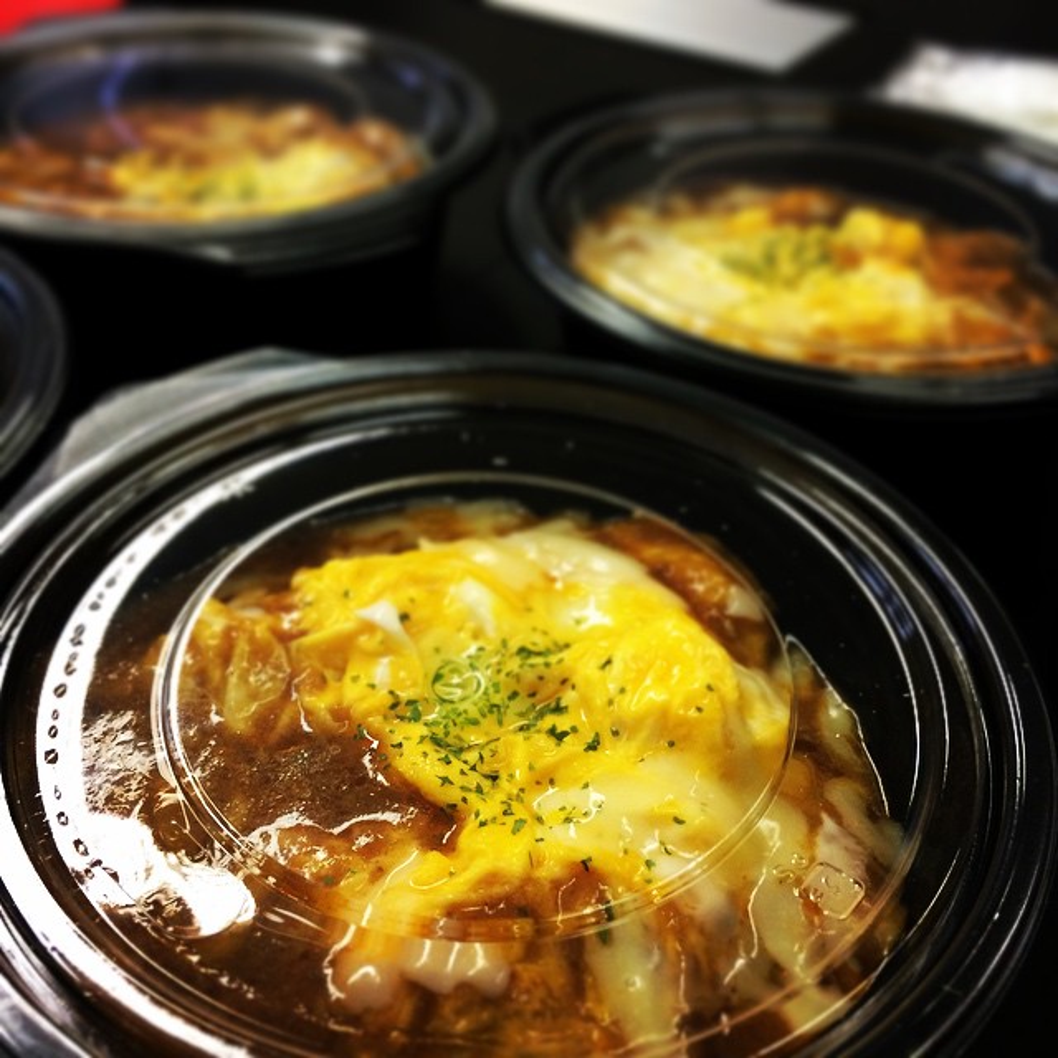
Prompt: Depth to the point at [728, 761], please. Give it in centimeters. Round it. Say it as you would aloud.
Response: Twenty-eight centimetres.

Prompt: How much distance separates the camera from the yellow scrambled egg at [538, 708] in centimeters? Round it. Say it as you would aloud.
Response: Twenty-nine centimetres.

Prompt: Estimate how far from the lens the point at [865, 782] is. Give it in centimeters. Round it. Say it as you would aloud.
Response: Twenty-eight centimetres.

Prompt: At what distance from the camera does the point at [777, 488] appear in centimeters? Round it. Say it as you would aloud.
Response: Thirty-three centimetres.

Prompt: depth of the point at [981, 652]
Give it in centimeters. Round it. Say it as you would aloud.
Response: Twenty-nine centimetres.

